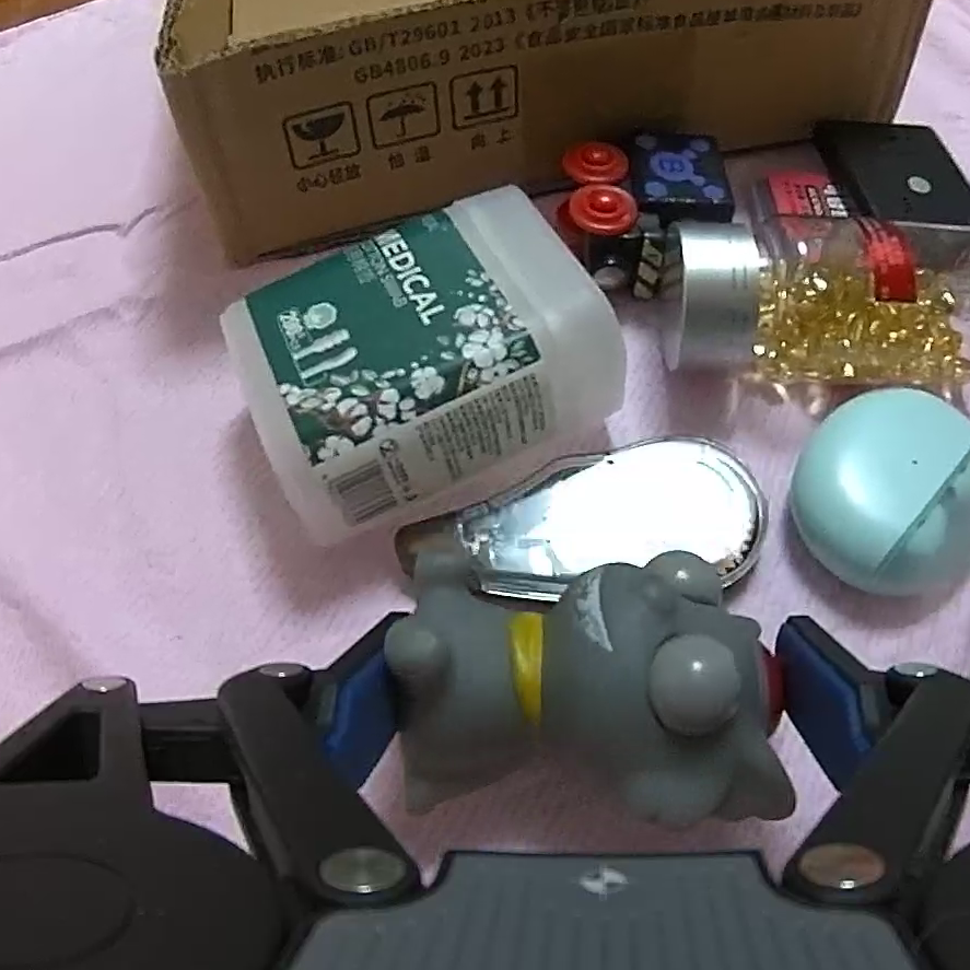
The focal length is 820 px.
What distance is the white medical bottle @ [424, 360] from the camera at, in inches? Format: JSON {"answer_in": 7}
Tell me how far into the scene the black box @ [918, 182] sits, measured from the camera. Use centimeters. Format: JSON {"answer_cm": 25}
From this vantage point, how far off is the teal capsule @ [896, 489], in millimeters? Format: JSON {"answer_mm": 183}
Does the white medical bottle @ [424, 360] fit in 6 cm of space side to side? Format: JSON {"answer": false}
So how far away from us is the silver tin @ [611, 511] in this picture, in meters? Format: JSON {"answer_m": 0.19}
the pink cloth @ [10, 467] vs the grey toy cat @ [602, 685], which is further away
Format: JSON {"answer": "pink cloth"}
